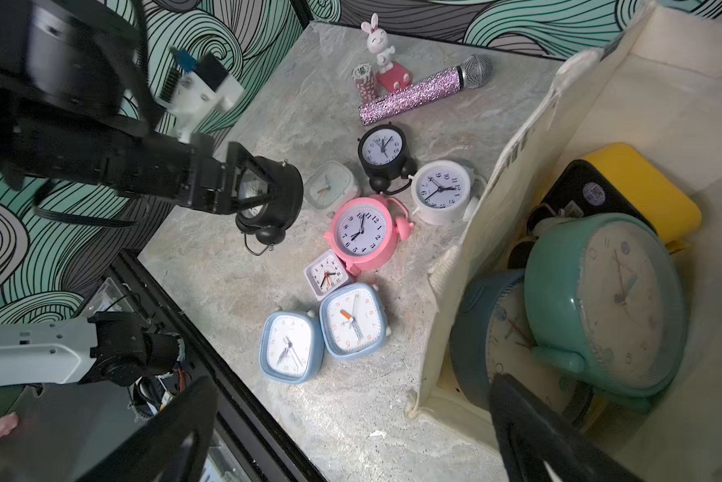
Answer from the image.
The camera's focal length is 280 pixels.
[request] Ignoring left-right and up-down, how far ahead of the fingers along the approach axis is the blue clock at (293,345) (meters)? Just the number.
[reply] 0.235
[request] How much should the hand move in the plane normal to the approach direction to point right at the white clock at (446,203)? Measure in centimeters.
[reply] right by 14.4, then down by 6.1
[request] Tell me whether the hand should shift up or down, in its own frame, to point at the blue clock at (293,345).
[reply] down
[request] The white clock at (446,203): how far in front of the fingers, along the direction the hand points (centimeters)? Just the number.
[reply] 32.8
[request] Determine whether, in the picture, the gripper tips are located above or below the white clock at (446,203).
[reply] Below
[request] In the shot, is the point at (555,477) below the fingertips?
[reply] Yes
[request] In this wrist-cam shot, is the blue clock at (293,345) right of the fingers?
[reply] No
